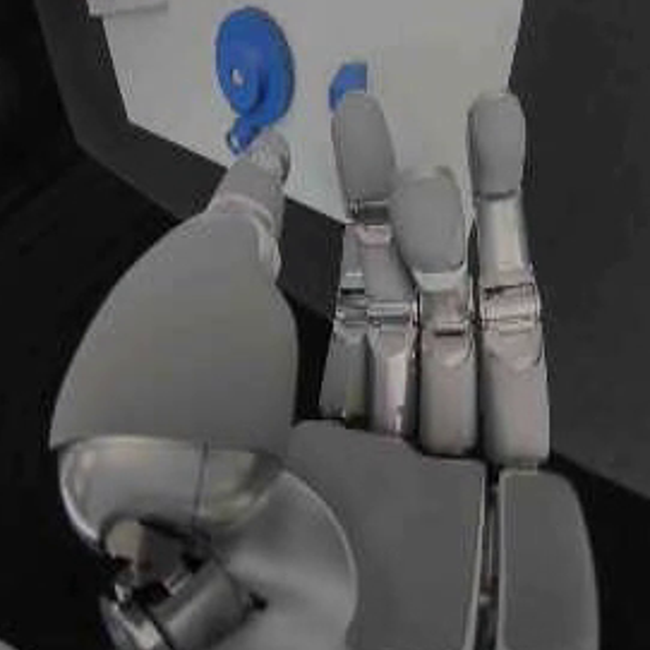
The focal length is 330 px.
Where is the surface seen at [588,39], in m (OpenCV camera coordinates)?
(0.109, -0.084, 0.083)

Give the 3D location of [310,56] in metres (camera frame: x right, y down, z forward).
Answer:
(-0.007, -0.115, 0.149)

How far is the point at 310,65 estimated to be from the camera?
15.2cm

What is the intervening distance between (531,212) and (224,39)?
19.1cm

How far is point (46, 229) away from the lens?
779 mm

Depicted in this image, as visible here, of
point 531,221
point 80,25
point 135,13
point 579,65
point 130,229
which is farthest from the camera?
point 130,229

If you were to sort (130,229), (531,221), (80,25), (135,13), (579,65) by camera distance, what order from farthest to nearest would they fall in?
(130,229), (80,25), (135,13), (531,221), (579,65)

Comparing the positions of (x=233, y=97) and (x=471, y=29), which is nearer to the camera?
(x=471, y=29)

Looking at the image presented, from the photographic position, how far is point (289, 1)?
133 mm

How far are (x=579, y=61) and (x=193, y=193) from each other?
0.34 m

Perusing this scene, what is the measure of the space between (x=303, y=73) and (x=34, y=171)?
51.27 inches

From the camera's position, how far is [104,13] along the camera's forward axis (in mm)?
199

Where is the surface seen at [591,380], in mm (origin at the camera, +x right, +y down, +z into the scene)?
(181, 40, 184)

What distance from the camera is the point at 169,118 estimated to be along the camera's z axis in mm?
259

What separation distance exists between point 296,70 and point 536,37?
4.94 inches

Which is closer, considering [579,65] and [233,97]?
[579,65]

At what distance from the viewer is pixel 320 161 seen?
189 mm

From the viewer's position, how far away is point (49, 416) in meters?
0.51

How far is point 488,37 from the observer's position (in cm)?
10.3

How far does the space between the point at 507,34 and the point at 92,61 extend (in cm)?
45.3

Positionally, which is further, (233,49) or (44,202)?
(44,202)

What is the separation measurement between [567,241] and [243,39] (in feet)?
0.65

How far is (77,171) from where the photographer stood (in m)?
0.95
